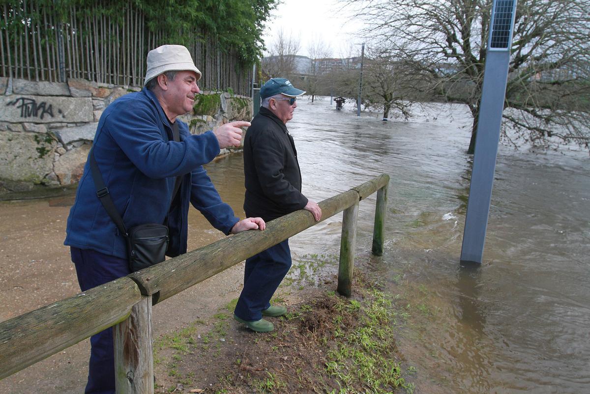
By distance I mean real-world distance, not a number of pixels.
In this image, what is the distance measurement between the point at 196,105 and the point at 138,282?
8071 millimetres

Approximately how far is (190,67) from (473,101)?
12.9 m

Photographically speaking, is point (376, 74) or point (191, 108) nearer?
point (191, 108)

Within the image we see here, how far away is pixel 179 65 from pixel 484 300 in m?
3.86

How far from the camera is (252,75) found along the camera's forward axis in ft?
44.0

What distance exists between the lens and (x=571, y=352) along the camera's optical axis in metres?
3.66

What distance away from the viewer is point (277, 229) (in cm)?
261

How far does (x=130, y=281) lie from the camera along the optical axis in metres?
1.65

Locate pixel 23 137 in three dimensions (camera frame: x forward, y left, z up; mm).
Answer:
(5871, 3648, 796)

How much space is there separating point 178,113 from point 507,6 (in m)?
4.11

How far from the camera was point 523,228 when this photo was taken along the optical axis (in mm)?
7332

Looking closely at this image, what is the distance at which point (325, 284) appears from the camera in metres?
4.20

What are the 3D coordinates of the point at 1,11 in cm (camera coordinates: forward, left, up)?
(576, 387, 244)

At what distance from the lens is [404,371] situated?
9.93 feet

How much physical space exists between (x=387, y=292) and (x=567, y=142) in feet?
40.8

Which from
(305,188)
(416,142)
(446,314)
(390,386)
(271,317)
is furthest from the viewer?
(416,142)

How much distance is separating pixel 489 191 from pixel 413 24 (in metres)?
10.2

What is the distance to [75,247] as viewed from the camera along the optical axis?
1967mm

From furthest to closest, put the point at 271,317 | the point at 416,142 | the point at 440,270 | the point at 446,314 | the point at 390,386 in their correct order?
1. the point at 416,142
2. the point at 440,270
3. the point at 446,314
4. the point at 271,317
5. the point at 390,386

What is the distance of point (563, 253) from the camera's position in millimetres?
6168

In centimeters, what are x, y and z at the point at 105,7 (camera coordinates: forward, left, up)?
(681, 295, 295)

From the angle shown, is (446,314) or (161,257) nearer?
(161,257)

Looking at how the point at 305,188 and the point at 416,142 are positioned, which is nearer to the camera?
the point at 305,188
